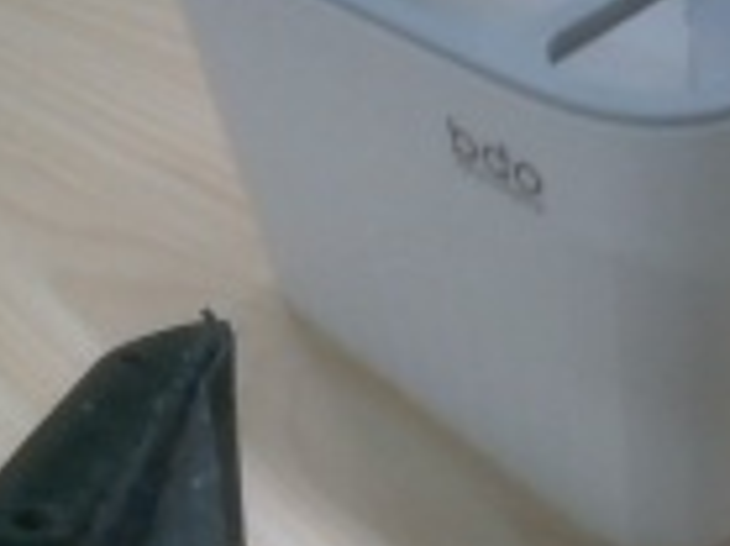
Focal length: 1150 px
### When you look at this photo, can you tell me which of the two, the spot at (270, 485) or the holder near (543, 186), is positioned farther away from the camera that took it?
spot at (270, 485)

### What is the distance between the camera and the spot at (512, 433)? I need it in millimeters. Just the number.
229

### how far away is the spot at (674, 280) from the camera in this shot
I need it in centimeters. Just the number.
17

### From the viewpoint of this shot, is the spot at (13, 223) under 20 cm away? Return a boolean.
false

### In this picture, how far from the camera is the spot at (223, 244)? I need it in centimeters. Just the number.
32

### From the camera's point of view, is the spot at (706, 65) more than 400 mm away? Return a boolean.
false

